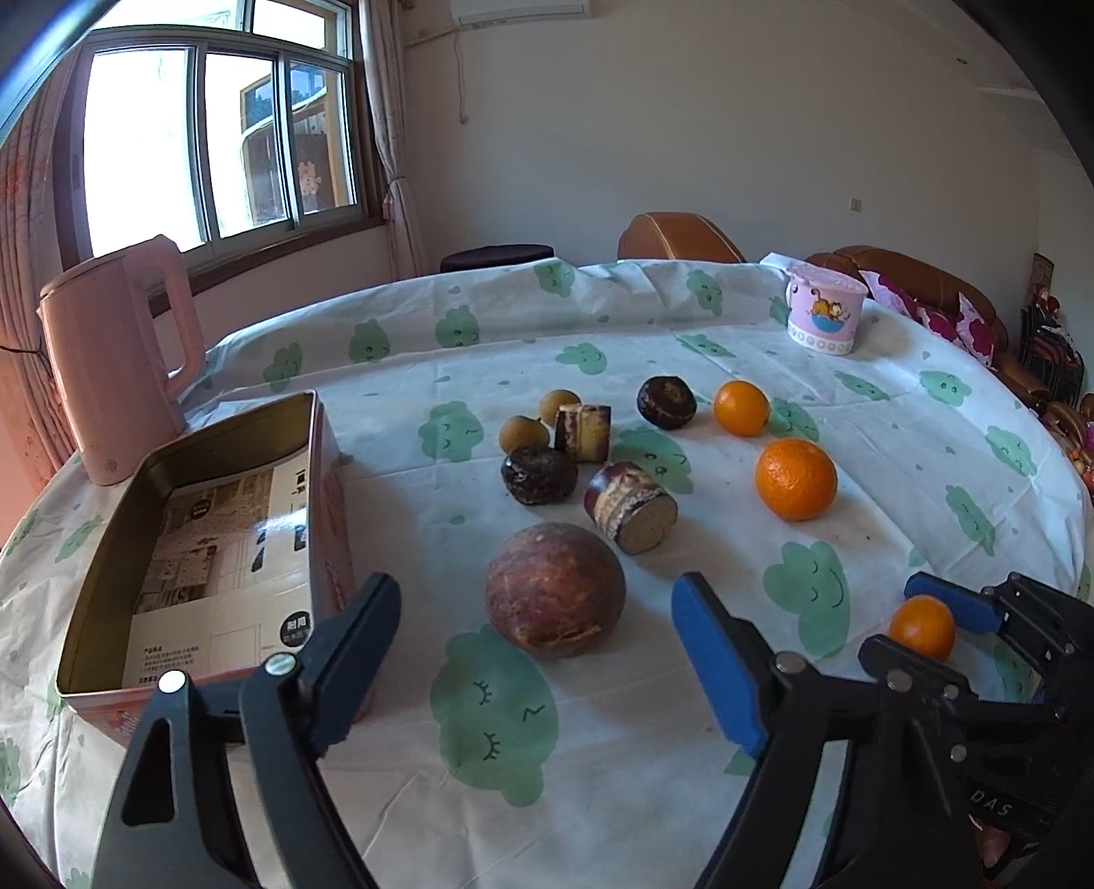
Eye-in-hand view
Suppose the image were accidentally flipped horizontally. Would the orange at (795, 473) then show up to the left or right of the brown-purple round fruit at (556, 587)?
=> left
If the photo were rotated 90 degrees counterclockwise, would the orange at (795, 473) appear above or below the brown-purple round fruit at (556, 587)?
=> above
